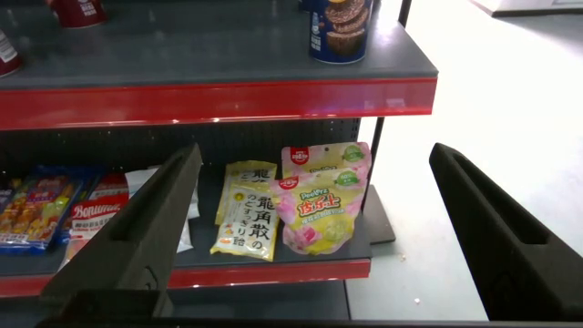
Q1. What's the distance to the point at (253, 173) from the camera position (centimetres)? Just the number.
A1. 76.7

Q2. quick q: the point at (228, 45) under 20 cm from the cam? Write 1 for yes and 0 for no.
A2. 0

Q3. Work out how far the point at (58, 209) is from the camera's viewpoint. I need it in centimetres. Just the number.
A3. 68.8

